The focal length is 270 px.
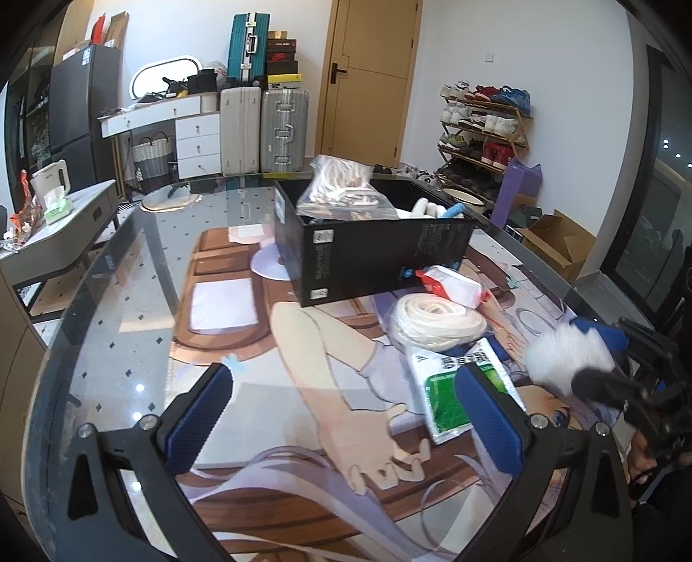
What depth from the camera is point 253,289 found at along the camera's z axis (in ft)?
0.751

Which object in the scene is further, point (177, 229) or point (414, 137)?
point (414, 137)

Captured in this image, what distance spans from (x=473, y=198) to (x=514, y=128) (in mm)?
619

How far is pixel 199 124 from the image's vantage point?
4.739 ft

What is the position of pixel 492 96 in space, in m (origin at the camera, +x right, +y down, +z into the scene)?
(0.923, -1.193, 1.142)

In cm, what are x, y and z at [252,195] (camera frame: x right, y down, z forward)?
(-16.4, -16.3, 43.3)

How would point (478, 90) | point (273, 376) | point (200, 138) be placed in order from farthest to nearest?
point (200, 138)
point (478, 90)
point (273, 376)

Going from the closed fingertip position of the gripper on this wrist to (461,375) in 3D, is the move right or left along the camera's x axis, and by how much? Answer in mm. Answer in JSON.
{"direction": "right", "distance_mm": 51}

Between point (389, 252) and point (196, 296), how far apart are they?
0.572 feet

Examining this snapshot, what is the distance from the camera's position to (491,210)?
1.443m

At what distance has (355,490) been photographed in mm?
110

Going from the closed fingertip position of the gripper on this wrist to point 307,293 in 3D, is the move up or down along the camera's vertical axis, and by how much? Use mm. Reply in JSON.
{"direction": "up", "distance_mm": 30}

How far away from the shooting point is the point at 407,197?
326 millimetres

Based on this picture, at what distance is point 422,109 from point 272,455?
2.835 m

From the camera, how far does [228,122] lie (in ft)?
4.935

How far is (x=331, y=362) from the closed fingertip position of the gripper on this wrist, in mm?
52

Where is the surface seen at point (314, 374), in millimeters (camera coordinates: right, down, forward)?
(-20, 58, 170)

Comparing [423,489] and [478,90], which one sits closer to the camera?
[423,489]

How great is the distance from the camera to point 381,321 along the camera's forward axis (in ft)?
0.711

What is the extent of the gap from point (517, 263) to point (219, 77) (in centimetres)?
217.4

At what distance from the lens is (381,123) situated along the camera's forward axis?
2.332m

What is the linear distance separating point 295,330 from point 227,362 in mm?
58

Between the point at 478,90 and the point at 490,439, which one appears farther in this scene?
the point at 478,90

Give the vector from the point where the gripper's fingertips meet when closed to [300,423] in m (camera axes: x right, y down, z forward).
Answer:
(-0.026, 0.045, 0.009)

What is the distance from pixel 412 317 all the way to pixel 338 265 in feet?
0.225

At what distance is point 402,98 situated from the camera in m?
2.197

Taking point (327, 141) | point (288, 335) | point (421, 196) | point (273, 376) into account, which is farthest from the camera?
point (327, 141)
